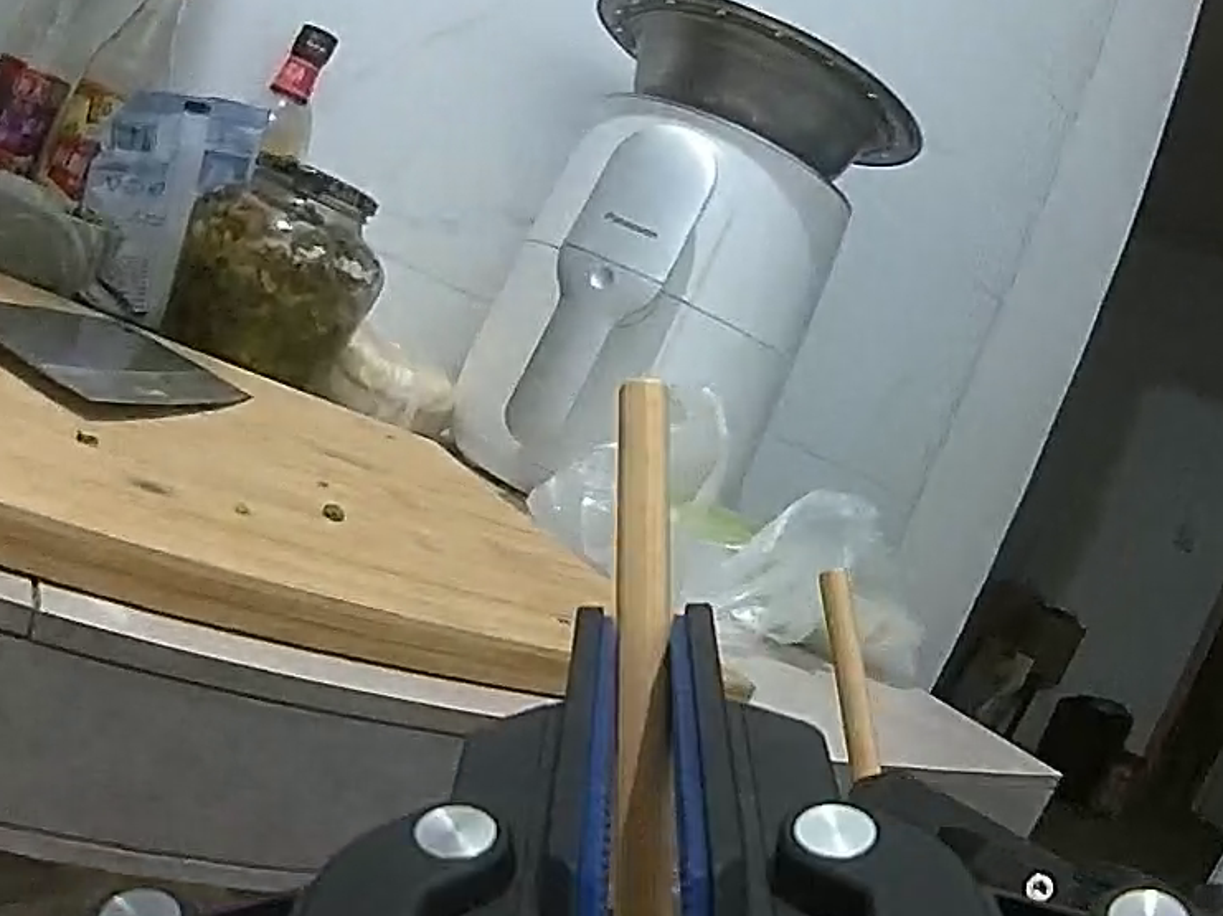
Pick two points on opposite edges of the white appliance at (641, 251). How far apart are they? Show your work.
Physical size: about 22.1 cm
Edges: (539, 213), (813, 315)
Apparent size = sqrt((813 - 539)^2 + (315 - 213)^2) = 292 px
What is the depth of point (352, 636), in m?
0.28
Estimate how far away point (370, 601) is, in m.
0.29
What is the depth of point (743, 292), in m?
0.71
